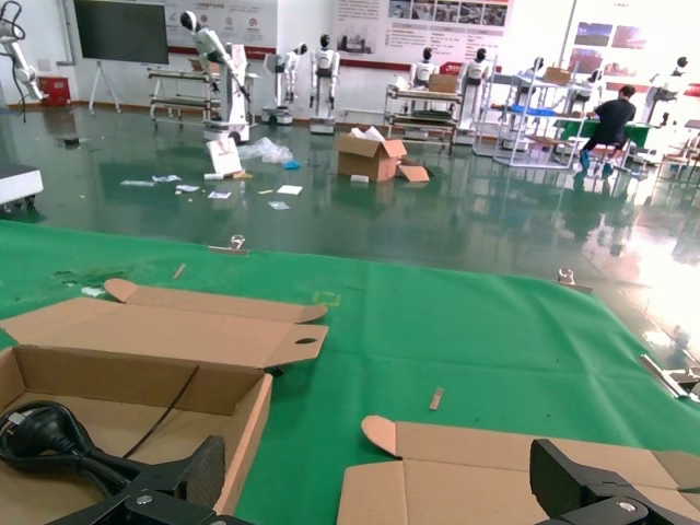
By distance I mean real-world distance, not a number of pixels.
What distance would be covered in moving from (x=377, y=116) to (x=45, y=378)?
6101 millimetres

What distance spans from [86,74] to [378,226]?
5054 mm

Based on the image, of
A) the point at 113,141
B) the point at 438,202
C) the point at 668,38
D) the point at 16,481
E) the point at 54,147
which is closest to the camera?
the point at 16,481

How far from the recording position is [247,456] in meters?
0.322

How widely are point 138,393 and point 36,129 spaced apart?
5.637m

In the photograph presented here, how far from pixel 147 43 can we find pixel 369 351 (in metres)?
6.532

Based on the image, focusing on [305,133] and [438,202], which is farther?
[305,133]

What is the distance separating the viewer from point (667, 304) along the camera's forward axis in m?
2.543

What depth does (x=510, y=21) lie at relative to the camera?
532.6 cm

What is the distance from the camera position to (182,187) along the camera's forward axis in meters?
3.436

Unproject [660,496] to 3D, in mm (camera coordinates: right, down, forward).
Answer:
(250, 188, 345)

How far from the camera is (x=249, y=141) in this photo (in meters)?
5.095

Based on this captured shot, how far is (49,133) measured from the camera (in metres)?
4.543

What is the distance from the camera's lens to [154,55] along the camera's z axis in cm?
565.7

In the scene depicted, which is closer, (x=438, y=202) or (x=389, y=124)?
(x=438, y=202)

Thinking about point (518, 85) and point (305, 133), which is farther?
point (305, 133)

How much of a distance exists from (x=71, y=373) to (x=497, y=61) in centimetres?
621.6

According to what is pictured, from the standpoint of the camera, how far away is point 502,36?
5.440 meters

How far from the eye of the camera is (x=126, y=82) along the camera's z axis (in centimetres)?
573.0

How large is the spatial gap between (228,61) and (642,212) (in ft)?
14.910

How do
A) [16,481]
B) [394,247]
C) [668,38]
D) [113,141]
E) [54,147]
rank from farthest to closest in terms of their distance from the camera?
[668,38] > [113,141] > [54,147] > [394,247] > [16,481]

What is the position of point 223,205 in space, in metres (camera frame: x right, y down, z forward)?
(-0.962, -0.452, 3.204)

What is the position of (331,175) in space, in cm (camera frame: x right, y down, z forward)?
(-19.9, -87.5, 418.1)
